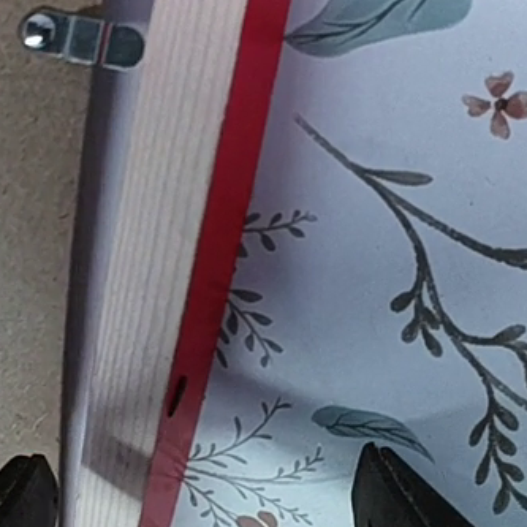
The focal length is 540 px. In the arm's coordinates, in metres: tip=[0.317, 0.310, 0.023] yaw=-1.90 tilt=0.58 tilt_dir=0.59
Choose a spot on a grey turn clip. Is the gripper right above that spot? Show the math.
Grey turn clip: pixel (76, 38)
Going straight down, the gripper lands at: (236, 443)
Error right in the image ≈ -0.031 m
Error up in the image ≈ 0.085 m
Image right, in the arm's axes = (cos(yaw), sin(yaw)) = (cos(-1.90), sin(-1.90)) = (-0.323, -0.946)
Image up, in the arm's axes = (-sin(yaw), cos(yaw)) = (0.946, -0.323)
Move = error right * image right + error up * image up = -0.031 * (-0.323, -0.946) + 0.085 * (0.946, -0.323) = (0.090, 0.002) m
Target = tip + move = (0.317, 0.310) + (0.090, 0.002) = (0.407, 0.312) m
Length of the move = sqrt(0.090^2 + 0.002^2) = 0.090 m
Lined up (within 0.02 m)? 0.090 >= 0.02, so no
